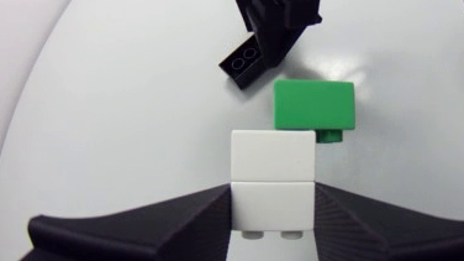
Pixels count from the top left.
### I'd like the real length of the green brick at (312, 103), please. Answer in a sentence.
Measured end to end, the green brick at (312, 103) is approximately 3.2 cm.

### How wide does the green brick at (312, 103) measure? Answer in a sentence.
The span of the green brick at (312, 103) from edge to edge is 1.9 cm.

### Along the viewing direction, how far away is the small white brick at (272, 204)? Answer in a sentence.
Relative to the camera, the small white brick at (272, 204) sits at a depth of 10.3 cm.

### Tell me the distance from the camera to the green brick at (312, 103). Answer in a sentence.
The green brick at (312, 103) is at a depth of 11.0 cm.

